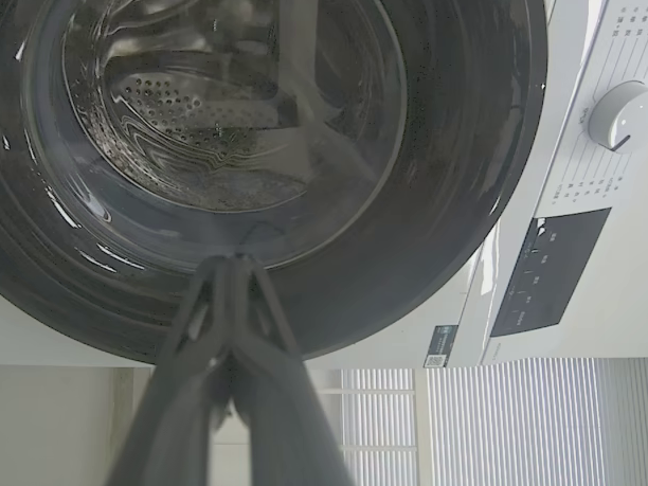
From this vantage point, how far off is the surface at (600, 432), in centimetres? About 217.0cm
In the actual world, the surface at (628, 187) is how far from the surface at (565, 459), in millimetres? About 2013mm
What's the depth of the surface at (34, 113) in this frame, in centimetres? About 40.1cm
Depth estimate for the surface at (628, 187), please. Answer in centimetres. About 51.5cm
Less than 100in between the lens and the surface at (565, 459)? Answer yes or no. Yes
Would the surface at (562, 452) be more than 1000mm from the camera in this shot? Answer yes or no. Yes
